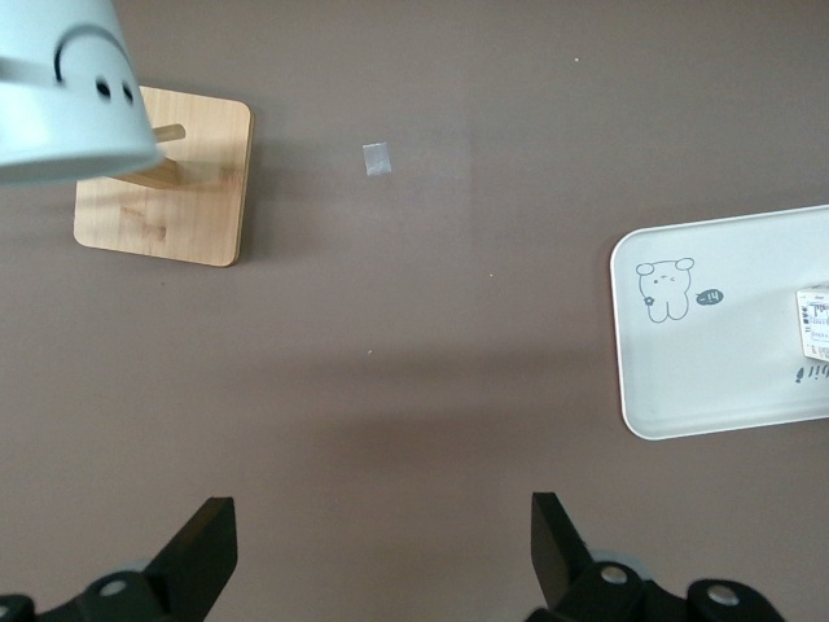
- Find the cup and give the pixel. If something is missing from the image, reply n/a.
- (x=65, y=91)
